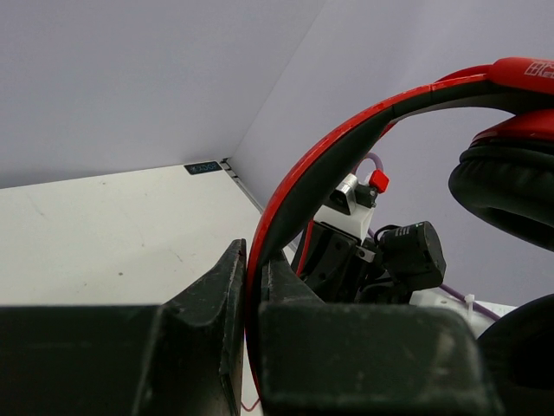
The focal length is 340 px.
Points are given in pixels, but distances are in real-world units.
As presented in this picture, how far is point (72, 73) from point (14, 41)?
81 mm

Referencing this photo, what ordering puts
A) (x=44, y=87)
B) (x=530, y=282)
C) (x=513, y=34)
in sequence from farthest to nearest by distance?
1. (x=530, y=282)
2. (x=513, y=34)
3. (x=44, y=87)

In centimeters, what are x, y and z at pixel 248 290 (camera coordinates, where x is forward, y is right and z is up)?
(11.6, -0.7, -2.7)

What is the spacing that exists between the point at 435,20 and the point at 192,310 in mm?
731

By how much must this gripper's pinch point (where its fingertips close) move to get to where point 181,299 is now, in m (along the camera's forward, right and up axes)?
(-0.065, -0.017, -0.005)

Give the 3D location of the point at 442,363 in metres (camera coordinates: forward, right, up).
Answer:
(0.030, 0.015, -0.014)

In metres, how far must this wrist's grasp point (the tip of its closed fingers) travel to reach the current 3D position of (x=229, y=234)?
0.609

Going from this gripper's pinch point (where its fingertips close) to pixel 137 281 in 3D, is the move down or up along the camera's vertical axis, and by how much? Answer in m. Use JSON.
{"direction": "down", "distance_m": 0.099}

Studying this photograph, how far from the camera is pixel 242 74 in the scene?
73.4 cm

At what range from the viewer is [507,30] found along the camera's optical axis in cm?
56.1

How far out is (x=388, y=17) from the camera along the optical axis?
661 millimetres

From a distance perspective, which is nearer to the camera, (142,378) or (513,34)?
(142,378)

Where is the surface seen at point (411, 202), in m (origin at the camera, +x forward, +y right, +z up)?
(0.710, 0.296, 0.019)

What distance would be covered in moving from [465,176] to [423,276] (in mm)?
266

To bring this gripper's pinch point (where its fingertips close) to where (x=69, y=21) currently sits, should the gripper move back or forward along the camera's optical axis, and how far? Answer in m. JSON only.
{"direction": "forward", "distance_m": 0.287}

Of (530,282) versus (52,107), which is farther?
(530,282)

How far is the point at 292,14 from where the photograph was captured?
0.692 meters

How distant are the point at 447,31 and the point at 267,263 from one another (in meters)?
0.683

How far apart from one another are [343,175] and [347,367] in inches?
3.89

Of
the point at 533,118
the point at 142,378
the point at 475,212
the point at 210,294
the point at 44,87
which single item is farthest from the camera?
the point at 44,87

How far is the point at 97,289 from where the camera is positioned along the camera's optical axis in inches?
20.45

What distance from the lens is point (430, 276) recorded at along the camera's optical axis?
364mm

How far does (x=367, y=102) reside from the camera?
0.720 metres

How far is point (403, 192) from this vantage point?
2.348 ft

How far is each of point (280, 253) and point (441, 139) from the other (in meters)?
0.641

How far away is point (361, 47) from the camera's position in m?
0.703

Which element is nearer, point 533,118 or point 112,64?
point 533,118
